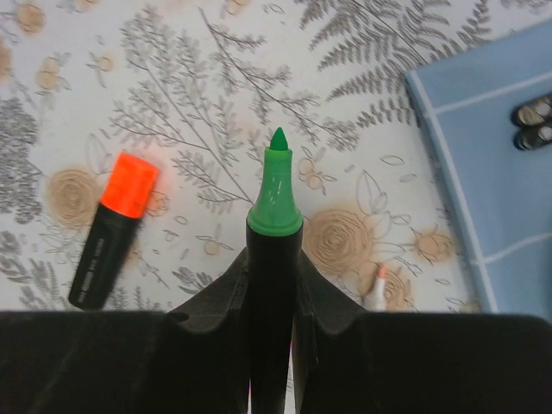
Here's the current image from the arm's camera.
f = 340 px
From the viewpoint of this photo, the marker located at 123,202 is 7.9 inches away.
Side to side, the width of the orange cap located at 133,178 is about 1.0 inches.
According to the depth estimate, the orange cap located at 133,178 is 7.9 inches from the camera.
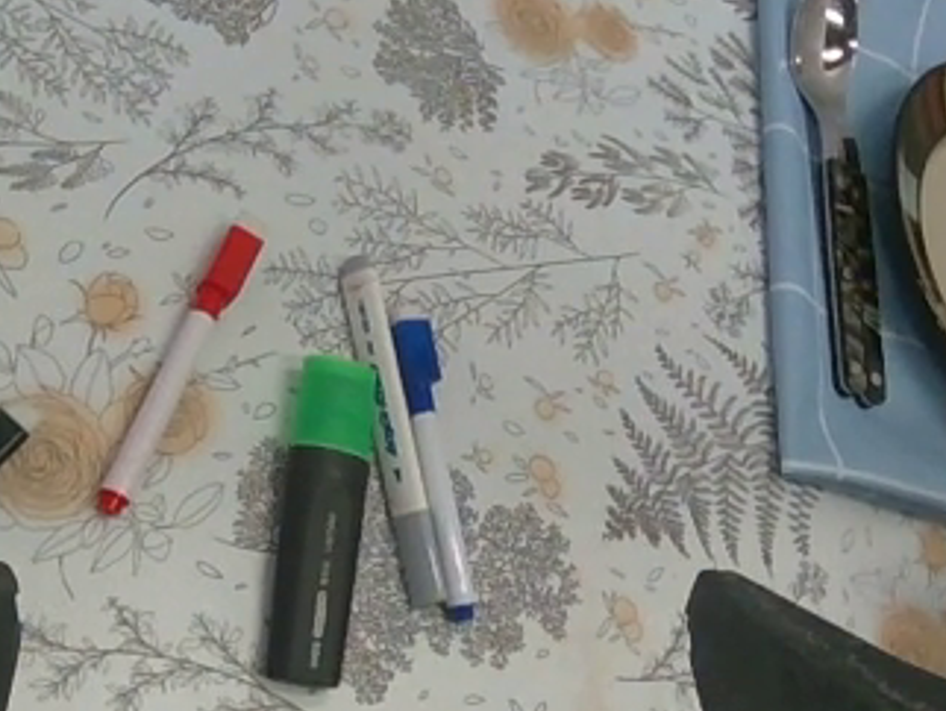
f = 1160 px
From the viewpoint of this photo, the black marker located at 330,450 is 14.3 inches away.
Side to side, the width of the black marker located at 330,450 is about 1.0 inches.
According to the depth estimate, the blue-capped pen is 15.5 inches from the camera.
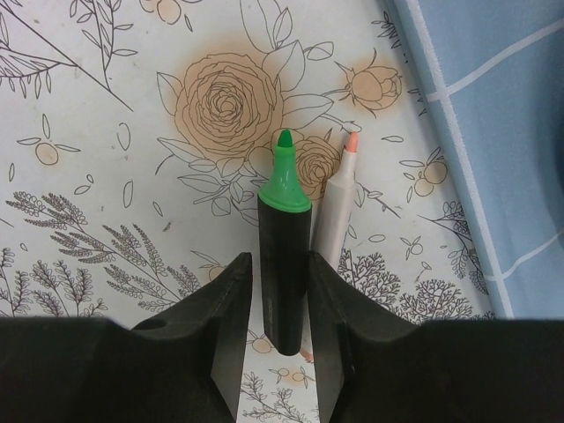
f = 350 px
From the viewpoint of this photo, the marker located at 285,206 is 5.0 inches away.
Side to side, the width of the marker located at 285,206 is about 0.8 inches.
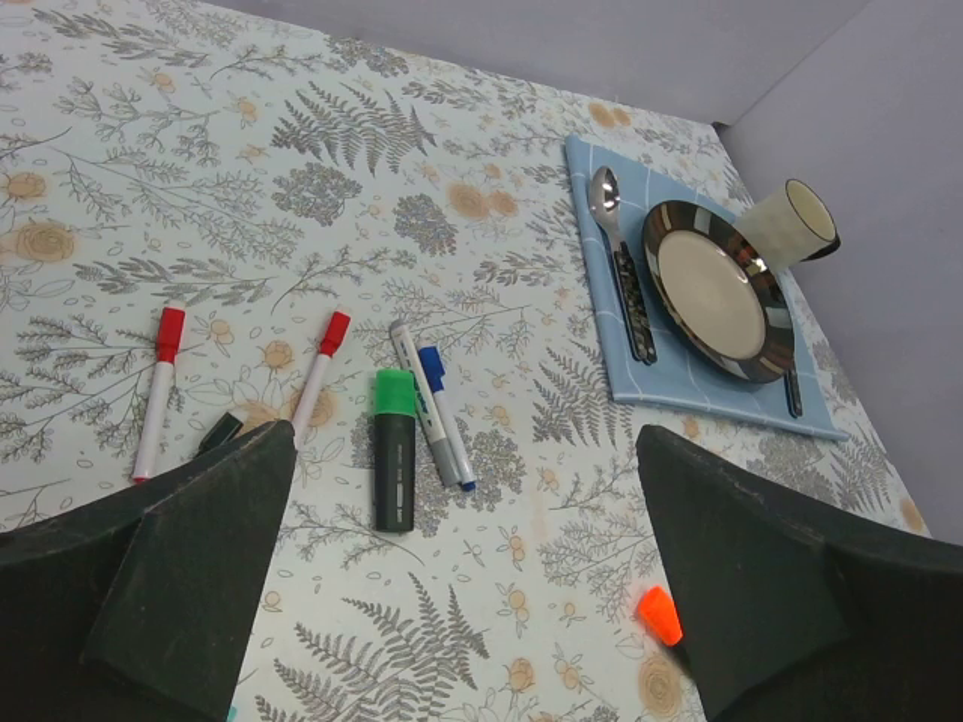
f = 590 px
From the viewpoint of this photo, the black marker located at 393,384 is 15.3 inches away.
